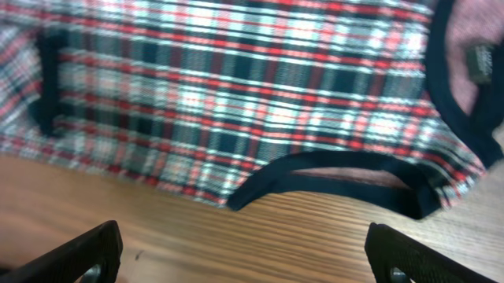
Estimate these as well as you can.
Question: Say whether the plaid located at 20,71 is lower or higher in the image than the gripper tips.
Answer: higher

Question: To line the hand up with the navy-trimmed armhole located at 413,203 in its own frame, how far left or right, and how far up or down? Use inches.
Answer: 5.6 to the right; 2.8 down

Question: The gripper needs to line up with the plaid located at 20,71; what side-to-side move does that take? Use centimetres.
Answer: 24.3 to the left

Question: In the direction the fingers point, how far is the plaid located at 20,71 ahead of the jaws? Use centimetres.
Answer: 19.8

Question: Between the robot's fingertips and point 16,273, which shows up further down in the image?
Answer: point 16,273

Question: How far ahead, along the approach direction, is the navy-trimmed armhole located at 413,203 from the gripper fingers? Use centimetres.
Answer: 10.8

